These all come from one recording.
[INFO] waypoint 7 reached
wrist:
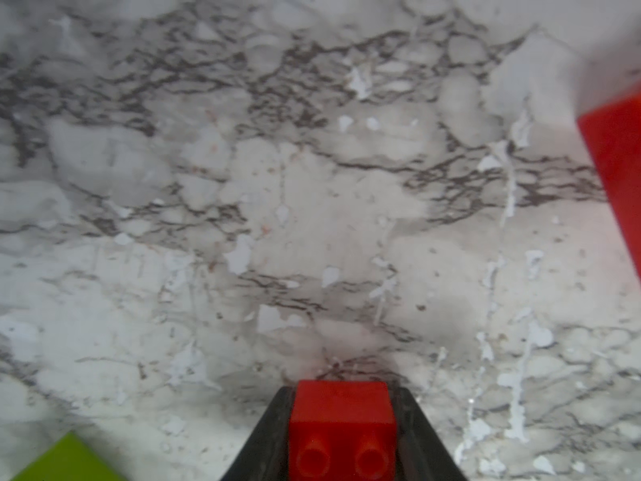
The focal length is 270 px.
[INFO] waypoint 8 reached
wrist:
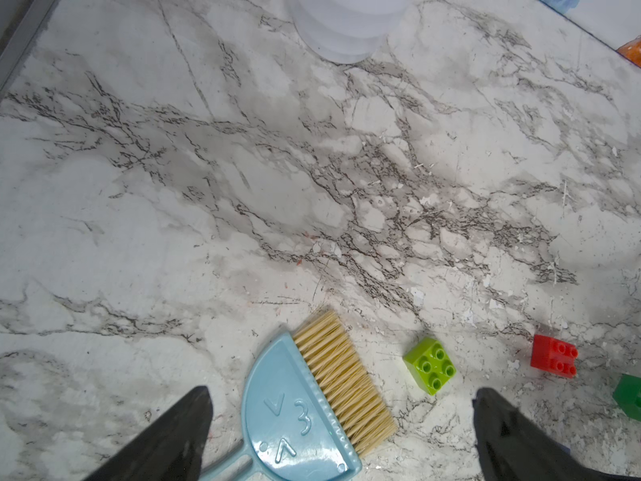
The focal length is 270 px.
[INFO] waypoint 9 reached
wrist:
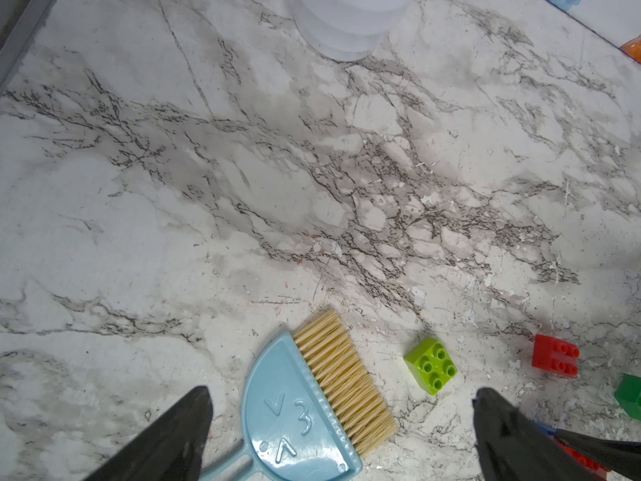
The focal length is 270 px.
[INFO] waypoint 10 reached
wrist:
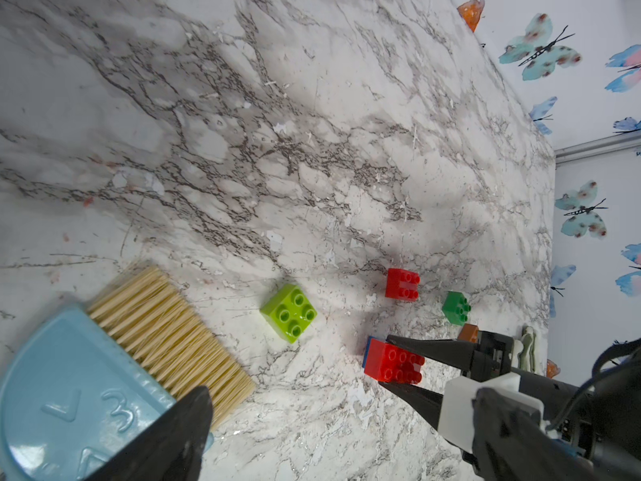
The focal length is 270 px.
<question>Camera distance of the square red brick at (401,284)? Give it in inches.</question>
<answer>It's about 11 inches away.</answer>
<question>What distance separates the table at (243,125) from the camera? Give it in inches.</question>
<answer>It's about 9 inches away.</answer>
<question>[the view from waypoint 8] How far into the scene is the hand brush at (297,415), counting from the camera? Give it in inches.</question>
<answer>I'd say 8 inches.</answer>
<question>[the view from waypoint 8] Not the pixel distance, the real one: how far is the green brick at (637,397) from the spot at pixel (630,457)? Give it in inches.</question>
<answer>3 inches or so.</answer>
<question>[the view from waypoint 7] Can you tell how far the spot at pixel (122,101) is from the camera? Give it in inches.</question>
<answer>4 inches or so.</answer>
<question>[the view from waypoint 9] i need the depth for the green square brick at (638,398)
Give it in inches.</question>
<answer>It's 10 inches away.</answer>
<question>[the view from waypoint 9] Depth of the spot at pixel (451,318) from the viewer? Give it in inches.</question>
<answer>Maybe 10 inches.</answer>
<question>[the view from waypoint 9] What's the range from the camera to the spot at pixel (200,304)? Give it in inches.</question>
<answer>The depth is 9 inches.</answer>
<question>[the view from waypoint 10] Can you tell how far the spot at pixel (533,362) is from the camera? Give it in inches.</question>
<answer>It's roughly 20 inches from the lens.</answer>
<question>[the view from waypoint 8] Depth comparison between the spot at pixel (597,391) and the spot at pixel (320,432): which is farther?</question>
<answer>The spot at pixel (597,391), by depth.</answer>
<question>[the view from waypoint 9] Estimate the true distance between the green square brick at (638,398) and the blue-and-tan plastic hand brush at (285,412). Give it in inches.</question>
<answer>They're about 15 inches apart.</answer>
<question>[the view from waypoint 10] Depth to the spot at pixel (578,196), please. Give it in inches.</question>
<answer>Estimated at 27 inches.</answer>
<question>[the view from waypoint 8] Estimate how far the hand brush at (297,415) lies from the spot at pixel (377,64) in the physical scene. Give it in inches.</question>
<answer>About 13 inches apart.</answer>
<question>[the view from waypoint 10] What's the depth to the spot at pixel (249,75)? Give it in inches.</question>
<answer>Approximately 9 inches.</answer>
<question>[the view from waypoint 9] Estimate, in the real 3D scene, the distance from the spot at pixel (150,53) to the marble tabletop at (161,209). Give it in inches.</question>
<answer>That's roughly 5 inches.</answer>
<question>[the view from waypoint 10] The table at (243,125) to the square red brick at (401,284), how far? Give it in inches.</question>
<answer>Estimated: 8 inches.</answer>
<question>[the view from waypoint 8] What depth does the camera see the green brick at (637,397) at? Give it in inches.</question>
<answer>The camera is 10 inches from the green brick at (637,397).</answer>
